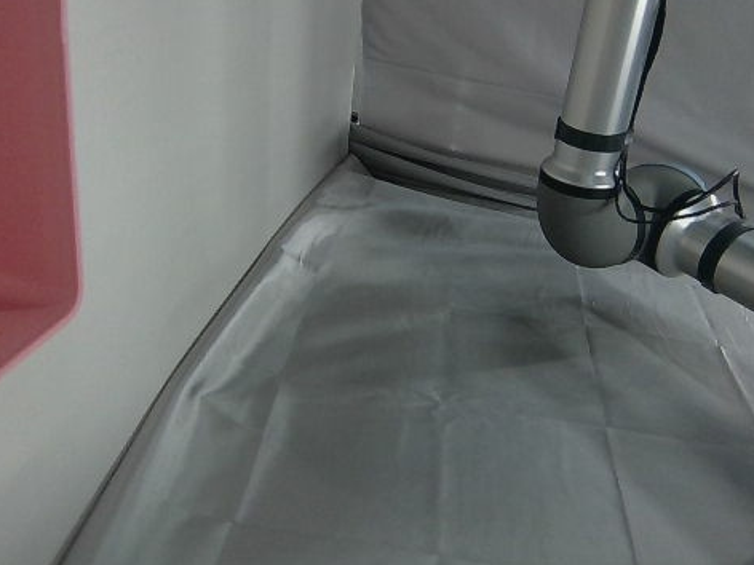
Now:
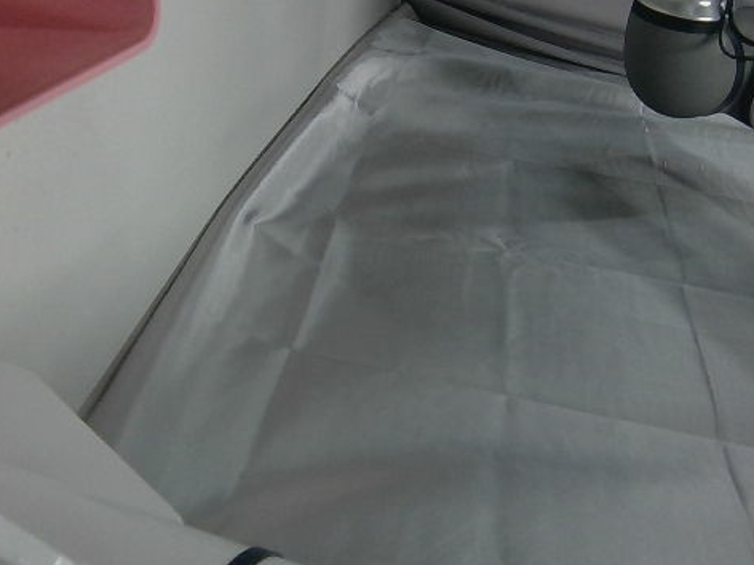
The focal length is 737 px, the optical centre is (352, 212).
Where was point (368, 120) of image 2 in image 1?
[313, 277]
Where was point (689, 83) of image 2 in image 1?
[596, 240]
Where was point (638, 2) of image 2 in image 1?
[543, 172]
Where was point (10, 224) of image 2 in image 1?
out of view
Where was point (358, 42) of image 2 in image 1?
[304, 200]
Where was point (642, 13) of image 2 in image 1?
[548, 182]
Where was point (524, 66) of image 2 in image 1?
[462, 210]
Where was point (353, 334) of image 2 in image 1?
[293, 502]
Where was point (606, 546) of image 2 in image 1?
out of view
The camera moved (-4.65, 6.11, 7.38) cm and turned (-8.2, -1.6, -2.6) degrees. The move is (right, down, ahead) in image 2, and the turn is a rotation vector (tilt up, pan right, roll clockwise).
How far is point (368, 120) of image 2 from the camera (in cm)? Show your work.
Match in image 1: (313, 277)
Lens distortion: small
Corrected for the turn = (313, 277) rotated by (8.2, 1.6, 2.6) degrees = (333, 170)
Disparity in y = 170 - 120 = 50 px
Pixels from centre = 170 - 212 = -42 px
Depth = (focal length × move down - pixels from centre × move ahead) / disparity = (737 × 6.11 - (-42) × 7.38) / 50 = (4503.07 - (-309.96)) / 50 = 4813.03 / 50 = 96.3 cm
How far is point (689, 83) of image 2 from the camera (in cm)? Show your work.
Match in image 1: (596, 240)
Lens distortion: small
Corrected for the turn = (596, 240) rotated by (8.2, 1.6, 2.6) degrees = (621, 146)
Disparity in x = 621 - 689 = -68 px
Pixels from centre = 621 - 352 = 269 px
Depth = (focal length × move right - pixels from centre × move ahead) / disparity = (737 × (-4.65) - 269 × 7.38) / (-68) = (-3427.05 - 1985.22) / (-68) = -5412.27 / (-68) = 79.6 cm
